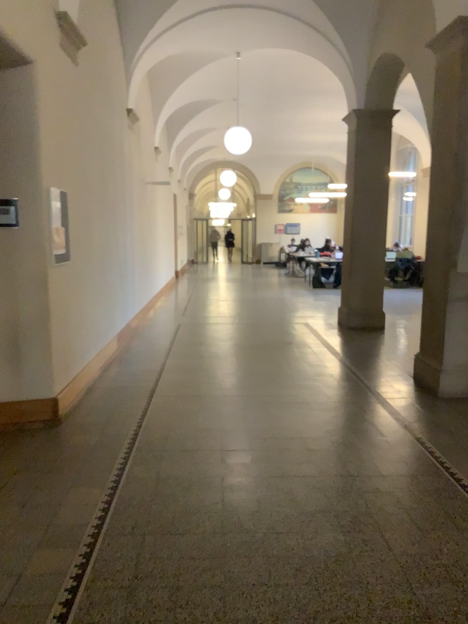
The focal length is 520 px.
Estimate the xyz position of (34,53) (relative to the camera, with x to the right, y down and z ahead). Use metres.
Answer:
(-1.40, -1.78, 3.69)

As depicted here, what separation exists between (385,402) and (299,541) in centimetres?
224

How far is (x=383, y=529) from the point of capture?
267 cm

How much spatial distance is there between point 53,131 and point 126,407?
2.28 m

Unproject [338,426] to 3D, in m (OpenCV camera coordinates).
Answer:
(0.82, 0.94, 4.03)

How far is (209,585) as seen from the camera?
2252mm

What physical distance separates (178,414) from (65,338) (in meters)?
1.10

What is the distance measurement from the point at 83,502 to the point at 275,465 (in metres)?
1.20

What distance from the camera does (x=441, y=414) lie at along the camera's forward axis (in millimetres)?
4258

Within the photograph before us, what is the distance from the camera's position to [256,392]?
15.8 feet

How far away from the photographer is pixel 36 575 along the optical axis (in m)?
2.29

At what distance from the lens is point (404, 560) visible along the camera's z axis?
242 centimetres

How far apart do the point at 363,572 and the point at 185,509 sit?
98 cm

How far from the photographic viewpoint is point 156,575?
2.31 m

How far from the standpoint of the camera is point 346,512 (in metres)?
2.83

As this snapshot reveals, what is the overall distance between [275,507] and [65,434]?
177cm

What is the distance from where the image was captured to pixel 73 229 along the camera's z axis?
4.48 metres

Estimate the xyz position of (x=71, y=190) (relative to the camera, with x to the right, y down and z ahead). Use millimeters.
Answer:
(-1364, -966, 4391)
